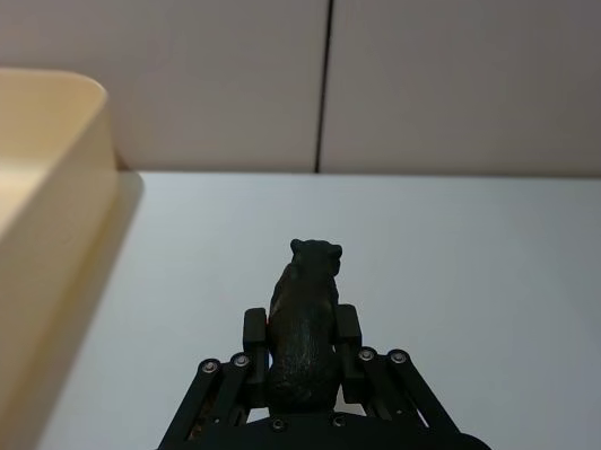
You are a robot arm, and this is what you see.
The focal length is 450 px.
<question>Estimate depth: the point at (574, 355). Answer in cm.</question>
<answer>about 24.9 centimeters</answer>
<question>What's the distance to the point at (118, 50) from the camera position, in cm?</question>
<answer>about 30.7 centimeters</answer>
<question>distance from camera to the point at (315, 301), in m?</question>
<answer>about 0.162 meters</answer>
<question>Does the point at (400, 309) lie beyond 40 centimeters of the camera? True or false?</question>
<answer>false</answer>
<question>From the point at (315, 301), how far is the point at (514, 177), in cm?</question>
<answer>about 29.6 centimeters</answer>
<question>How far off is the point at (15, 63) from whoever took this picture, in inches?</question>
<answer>about 12.2 inches</answer>
